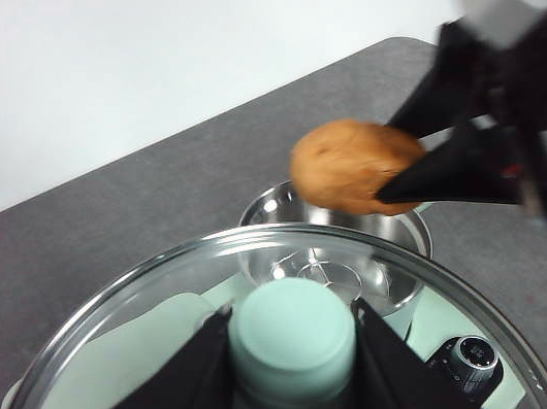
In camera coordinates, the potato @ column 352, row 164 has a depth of twenty-seven centimetres.
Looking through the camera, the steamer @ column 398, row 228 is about thirty-eight centimetres away.
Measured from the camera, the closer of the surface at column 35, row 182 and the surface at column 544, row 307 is the surface at column 544, row 307.
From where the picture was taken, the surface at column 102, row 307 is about seventeen centimetres away.
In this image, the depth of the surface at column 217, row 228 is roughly fifty-eight centimetres.
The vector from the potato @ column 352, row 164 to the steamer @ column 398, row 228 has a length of fourteen centimetres.
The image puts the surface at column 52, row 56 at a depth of fifty-seven centimetres.
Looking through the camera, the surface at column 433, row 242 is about fifty-six centimetres away.
